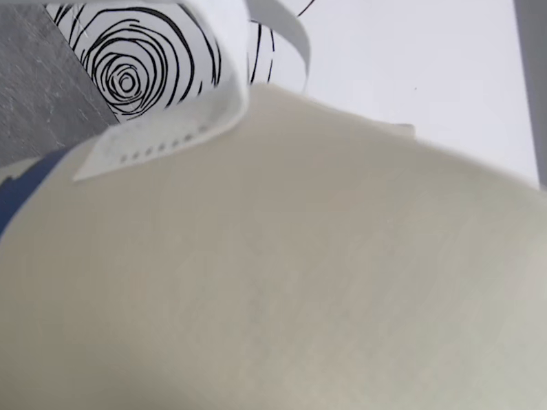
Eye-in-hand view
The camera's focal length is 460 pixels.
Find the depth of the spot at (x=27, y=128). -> 0.368 metres.
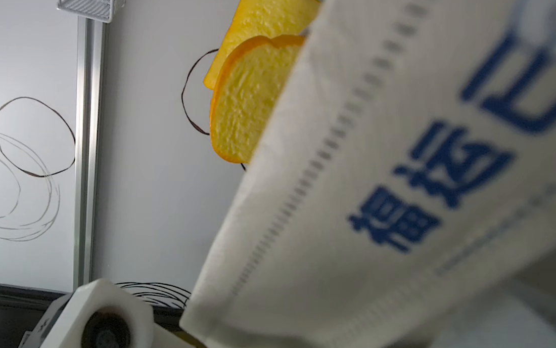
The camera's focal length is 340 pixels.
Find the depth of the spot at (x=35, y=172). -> 0.455 metres.
